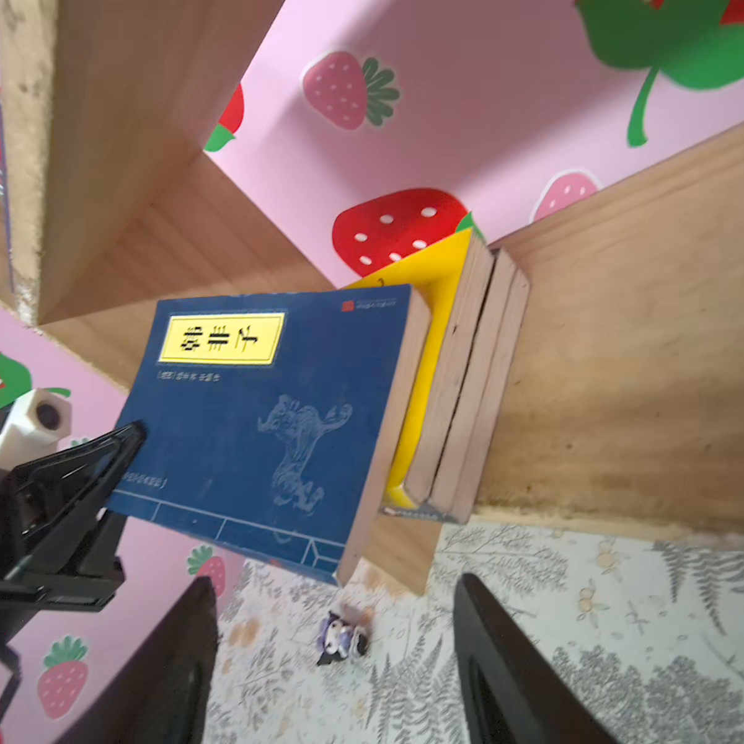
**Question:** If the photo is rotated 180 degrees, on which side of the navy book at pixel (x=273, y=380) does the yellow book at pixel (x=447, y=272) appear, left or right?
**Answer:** Left.

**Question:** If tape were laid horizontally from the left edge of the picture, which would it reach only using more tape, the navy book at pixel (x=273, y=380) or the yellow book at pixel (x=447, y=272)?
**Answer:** The yellow book.

